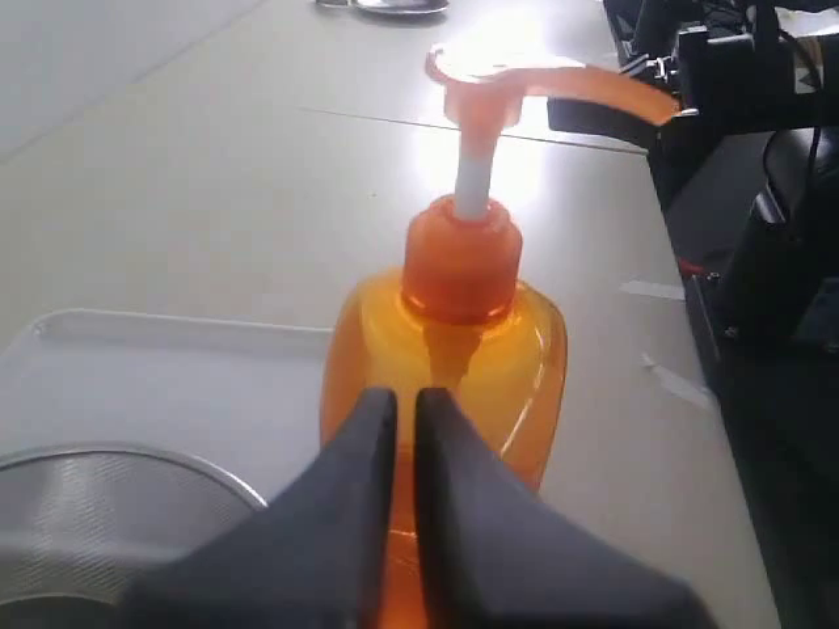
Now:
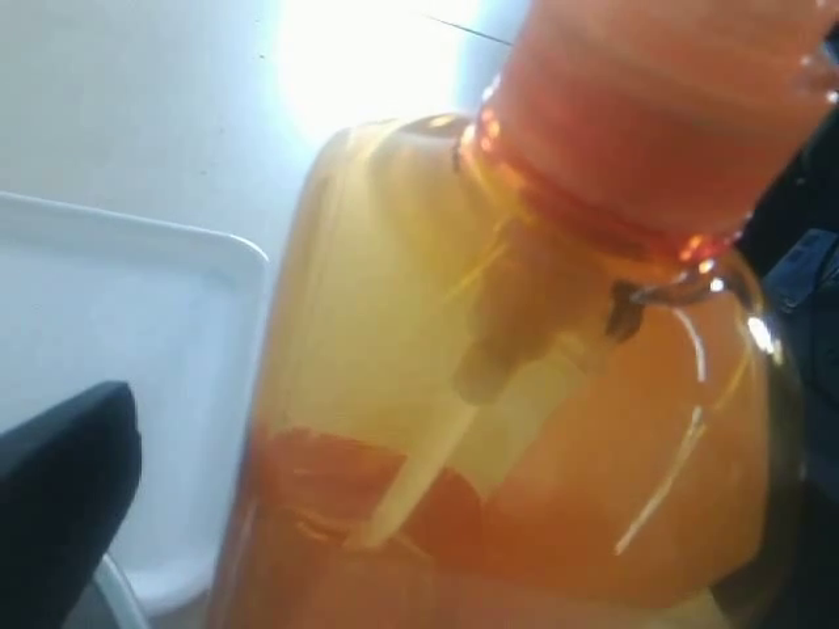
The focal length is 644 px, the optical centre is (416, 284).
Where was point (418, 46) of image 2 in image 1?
[496, 164]
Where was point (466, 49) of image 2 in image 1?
[537, 158]
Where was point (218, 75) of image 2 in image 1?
[341, 216]
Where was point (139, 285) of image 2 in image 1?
[293, 372]
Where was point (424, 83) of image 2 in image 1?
[499, 194]
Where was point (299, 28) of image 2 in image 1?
[400, 167]
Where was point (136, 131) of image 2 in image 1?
[287, 266]
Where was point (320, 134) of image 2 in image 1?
hidden
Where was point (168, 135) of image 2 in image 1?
[308, 266]
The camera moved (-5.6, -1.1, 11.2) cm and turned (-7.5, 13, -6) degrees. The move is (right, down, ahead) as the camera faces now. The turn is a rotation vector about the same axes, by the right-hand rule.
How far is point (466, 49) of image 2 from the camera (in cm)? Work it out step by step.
In image 1: (537, 158)
Lens distortion: small
Corrected for the turn = (537, 158) rotated by (7.5, -13, 6) degrees = (408, 77)
Parallax in x = 408 − 466 = -58 px
Pixels from centre = 408 − 416 = -8 px
Depth = (focal length × move right − pixels from centre × move ahead) / parallax = (644 × (-5.6) − (-8) × 11.2) / (-58) = (-3606.4 − (-89.6)) / (-58) = -3516.8 / (-58) = 60.6 cm
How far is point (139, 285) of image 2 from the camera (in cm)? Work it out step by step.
In image 1: (293, 372)
Lens distortion: small
Corrected for the turn = (293, 372) rotated by (7.5, -13, 6) degrees = (129, 268)
Parallax in y = 268 − 285 = -17 px
Pixels from centre = 268 − 284 = -16 px
Depth = (focal length × move down − pixels from centre × move ahead) / parallax = (644 × (-1.1) − (-16) × 11.2) / (-17) = (-708.4 − (-179.2)) / (-17) = -529.2 / (-17) = 31.1 cm
